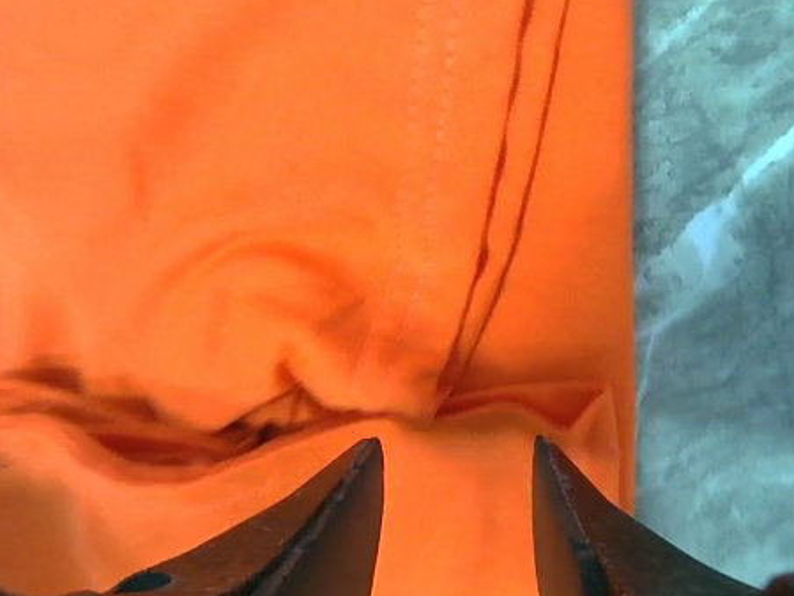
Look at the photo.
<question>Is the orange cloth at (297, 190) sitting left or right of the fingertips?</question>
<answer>Left.</answer>
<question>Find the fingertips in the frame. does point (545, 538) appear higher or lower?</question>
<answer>Lower.</answer>
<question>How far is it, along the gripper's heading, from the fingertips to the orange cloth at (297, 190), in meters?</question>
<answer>About 0.045 m.</answer>
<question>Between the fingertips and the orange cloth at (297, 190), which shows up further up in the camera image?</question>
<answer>The orange cloth at (297, 190).</answer>
